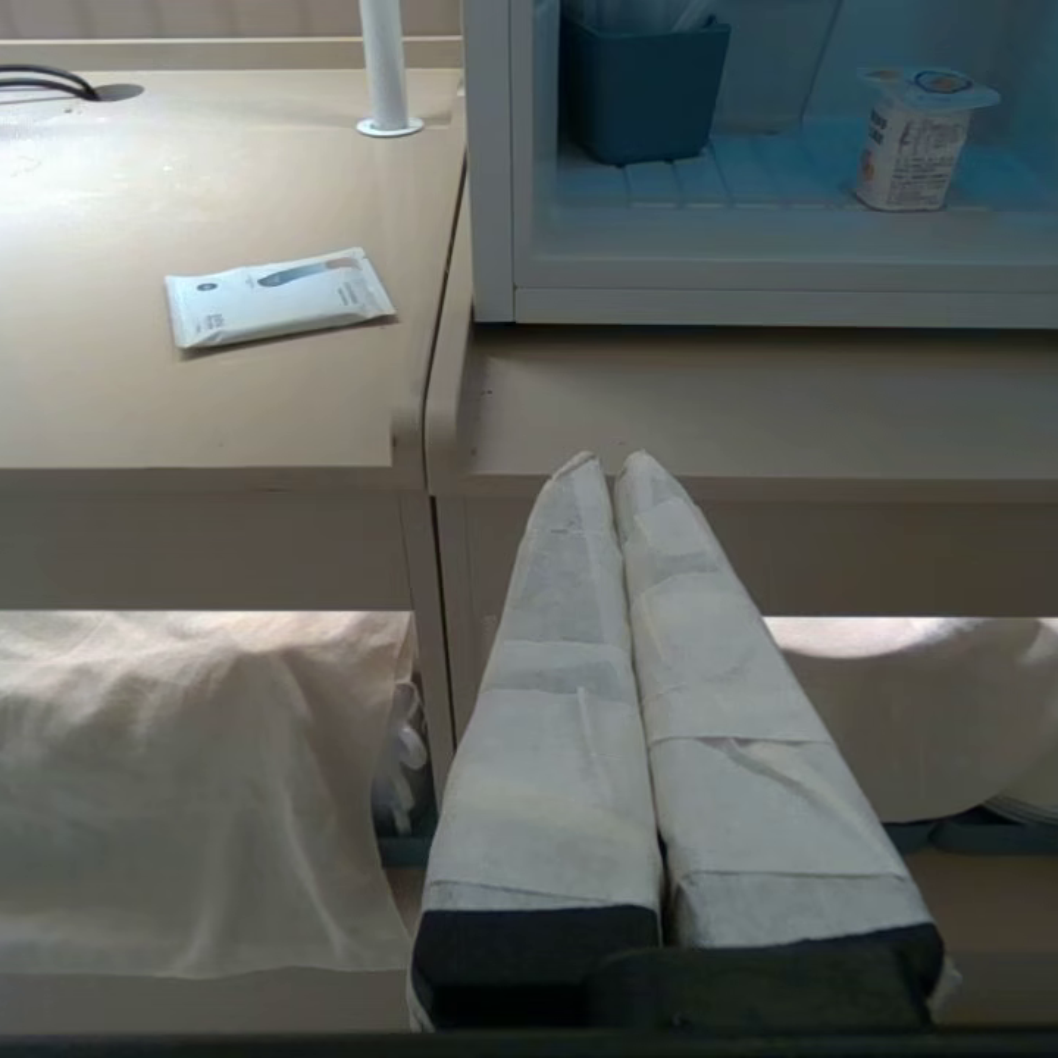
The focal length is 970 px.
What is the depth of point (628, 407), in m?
0.485
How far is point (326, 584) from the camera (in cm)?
50.4
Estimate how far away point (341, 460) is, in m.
0.450
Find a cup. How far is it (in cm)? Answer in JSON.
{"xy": [917, 134], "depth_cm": 50.7}
